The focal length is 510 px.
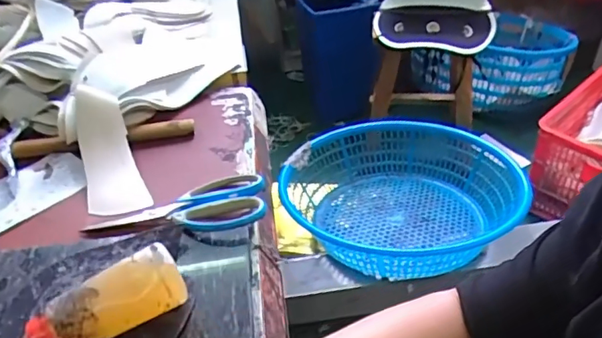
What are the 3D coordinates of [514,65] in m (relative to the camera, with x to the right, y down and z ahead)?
(0.850, -0.415, 2.039)

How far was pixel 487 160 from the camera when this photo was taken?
1303 millimetres

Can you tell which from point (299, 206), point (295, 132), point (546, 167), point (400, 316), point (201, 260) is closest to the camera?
point (400, 316)

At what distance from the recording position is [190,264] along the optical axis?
0.460m

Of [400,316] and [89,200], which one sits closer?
[400,316]

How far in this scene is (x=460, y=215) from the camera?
1266 mm

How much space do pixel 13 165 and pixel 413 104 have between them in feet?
4.838

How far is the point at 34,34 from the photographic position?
85.3 centimetres

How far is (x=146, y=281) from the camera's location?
15.39 inches

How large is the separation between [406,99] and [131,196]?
4.623 ft

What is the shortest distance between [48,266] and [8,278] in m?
0.036

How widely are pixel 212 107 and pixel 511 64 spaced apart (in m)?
1.644

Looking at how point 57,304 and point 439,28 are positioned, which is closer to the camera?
point 57,304

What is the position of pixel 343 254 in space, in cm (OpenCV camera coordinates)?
(8.9, 18.1, 107.4)

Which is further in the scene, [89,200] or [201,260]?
[89,200]

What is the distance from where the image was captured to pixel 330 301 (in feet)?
3.638

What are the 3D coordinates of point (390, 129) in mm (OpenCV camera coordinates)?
(256, -111, 1452)

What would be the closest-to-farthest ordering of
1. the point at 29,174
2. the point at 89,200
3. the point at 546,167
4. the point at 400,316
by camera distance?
the point at 400,316 < the point at 89,200 < the point at 29,174 < the point at 546,167

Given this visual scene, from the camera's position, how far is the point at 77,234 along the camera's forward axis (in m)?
0.527

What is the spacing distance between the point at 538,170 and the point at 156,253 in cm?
141.3

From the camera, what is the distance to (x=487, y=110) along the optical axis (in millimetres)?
2066

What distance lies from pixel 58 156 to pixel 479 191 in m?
1.020

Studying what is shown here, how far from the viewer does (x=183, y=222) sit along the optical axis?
50.4 centimetres
